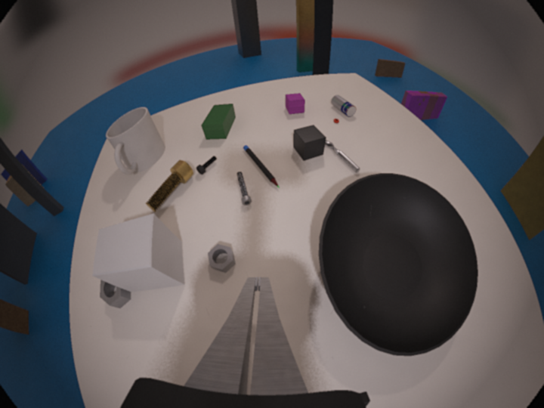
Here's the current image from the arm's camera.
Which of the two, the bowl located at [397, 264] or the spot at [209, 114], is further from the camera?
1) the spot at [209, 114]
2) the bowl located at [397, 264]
1)

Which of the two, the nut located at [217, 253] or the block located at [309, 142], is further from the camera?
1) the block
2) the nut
1)

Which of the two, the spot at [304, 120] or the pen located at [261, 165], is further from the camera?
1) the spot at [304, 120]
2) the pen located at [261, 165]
1)

